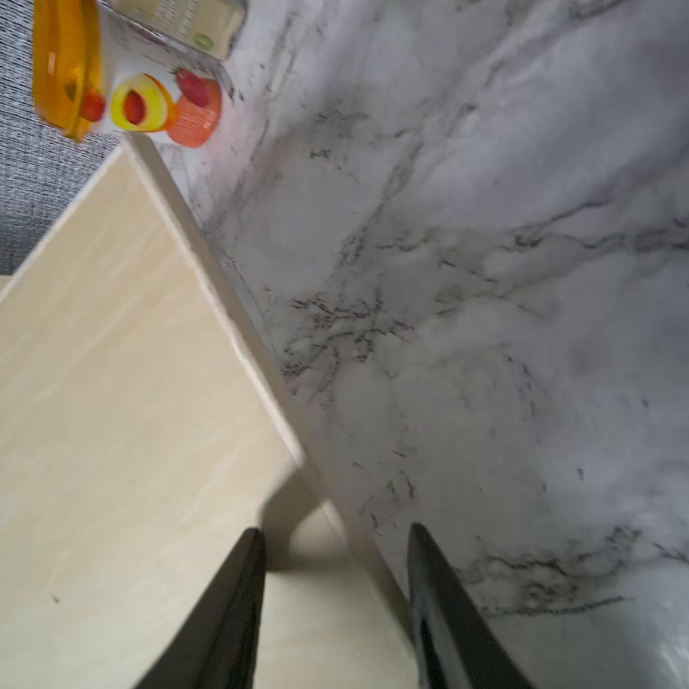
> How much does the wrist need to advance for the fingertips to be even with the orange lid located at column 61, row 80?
8.9 inches.
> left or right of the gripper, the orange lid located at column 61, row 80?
Left.
